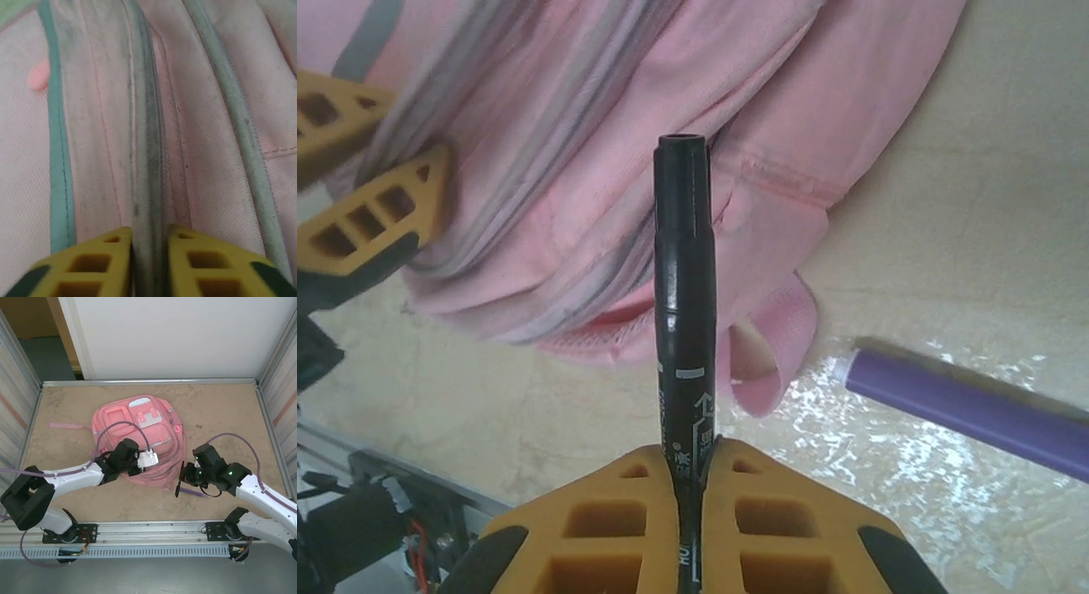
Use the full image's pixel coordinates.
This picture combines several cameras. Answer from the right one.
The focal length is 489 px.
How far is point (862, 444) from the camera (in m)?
0.181
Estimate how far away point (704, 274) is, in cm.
6.9
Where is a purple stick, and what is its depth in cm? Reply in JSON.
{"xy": [965, 409], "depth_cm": 15.2}
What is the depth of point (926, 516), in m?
0.172
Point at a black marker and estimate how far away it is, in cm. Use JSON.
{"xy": [683, 284], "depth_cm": 6.9}
